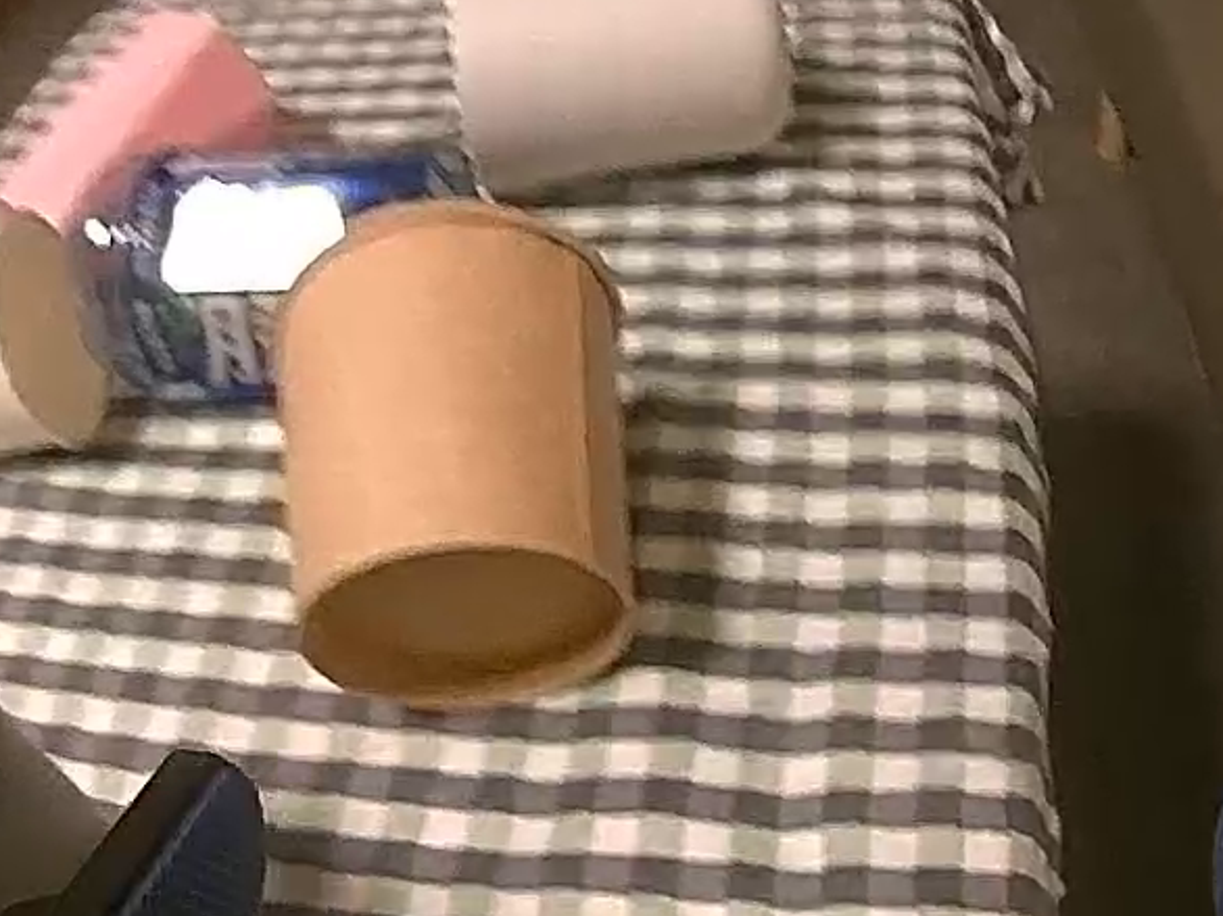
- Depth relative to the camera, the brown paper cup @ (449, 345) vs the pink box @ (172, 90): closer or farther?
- Closer.
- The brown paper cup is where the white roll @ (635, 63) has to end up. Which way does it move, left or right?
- Left.
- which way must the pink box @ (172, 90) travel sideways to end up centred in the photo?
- Right.
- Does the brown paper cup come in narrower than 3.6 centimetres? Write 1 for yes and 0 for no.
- 0
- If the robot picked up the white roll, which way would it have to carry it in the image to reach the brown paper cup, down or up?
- Down.
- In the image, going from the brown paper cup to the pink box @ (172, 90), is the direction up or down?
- Up.
